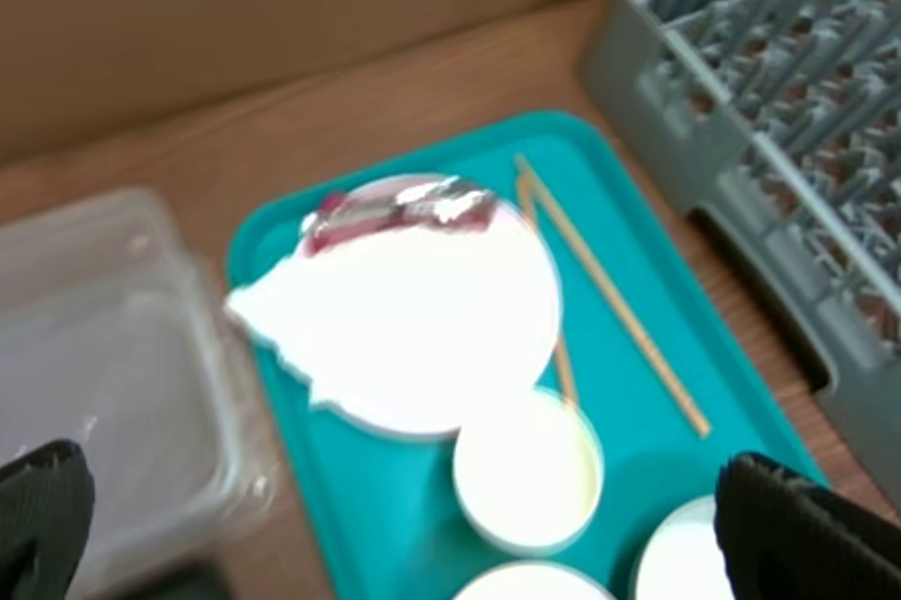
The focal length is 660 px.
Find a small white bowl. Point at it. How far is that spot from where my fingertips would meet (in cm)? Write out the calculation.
Where the fingertips would meet: at (400, 477), depth ≈ 9.5 cm
Small white bowl: at (529, 447), depth ≈ 34.8 cm
Forward = object depth - fingertip depth = 34.8 - 9.5 = 25.3 cm
Right of the fingertips ≈ 6.6 cm
Down from the fingertips ≈ 7.4 cm
Distance = √(forward² + right² + down²) = √(25.3² + 6.6² + 7.4²) = 27.2 cm
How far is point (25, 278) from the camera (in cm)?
38.6
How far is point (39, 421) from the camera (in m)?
0.409
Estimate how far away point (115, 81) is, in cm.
47.5
